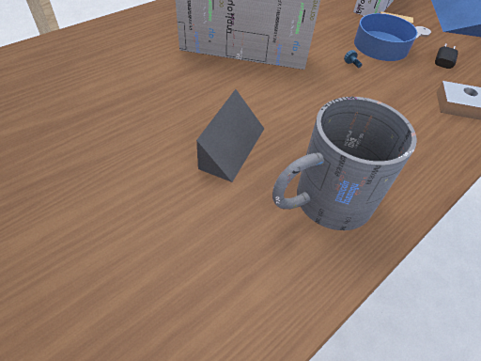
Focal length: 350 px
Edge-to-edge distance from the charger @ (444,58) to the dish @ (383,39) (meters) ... 0.039
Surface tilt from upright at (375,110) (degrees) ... 0
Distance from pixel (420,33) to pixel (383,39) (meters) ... 0.070
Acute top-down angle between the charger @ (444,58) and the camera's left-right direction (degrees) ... 62
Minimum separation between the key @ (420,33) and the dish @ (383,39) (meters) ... 0.017
